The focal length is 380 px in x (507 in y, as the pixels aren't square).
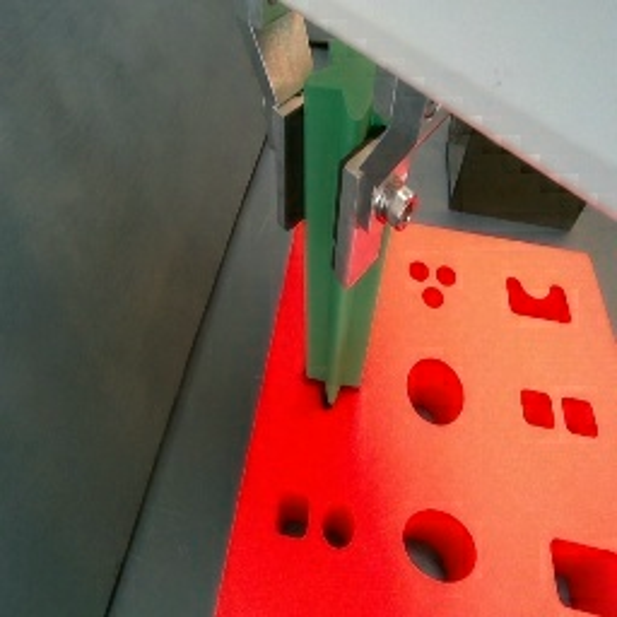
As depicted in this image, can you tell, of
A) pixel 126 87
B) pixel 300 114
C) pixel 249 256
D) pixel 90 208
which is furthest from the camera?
pixel 249 256

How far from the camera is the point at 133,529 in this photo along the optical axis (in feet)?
0.792

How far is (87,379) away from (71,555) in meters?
0.075

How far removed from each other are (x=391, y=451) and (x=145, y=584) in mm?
161

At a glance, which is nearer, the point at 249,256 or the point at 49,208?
the point at 49,208

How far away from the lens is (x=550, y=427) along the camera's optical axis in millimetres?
226

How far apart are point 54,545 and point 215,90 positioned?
0.317 metres

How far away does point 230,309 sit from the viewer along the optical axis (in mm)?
322

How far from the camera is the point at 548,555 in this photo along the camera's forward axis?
0.627 feet

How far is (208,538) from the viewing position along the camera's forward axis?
24.0cm

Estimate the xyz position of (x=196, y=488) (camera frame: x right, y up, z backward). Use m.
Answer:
(-0.071, -0.090, -0.255)

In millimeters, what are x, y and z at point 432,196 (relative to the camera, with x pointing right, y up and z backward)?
(137, 90, -393)

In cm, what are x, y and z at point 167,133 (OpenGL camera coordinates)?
(-11.4, 11.3, -32.0)

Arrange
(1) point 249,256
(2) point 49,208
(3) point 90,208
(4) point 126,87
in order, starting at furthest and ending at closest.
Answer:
(1) point 249,256, (4) point 126,87, (3) point 90,208, (2) point 49,208

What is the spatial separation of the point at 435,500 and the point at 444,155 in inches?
12.49

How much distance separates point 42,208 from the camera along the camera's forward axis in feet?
0.769

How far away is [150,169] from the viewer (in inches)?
11.82

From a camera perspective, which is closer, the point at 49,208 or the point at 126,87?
the point at 49,208

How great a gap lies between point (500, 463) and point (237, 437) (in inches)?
6.66

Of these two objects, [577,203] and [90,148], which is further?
[577,203]

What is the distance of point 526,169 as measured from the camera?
342 millimetres

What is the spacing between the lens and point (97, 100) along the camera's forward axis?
0.277m

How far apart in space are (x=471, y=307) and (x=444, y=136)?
24.0 centimetres
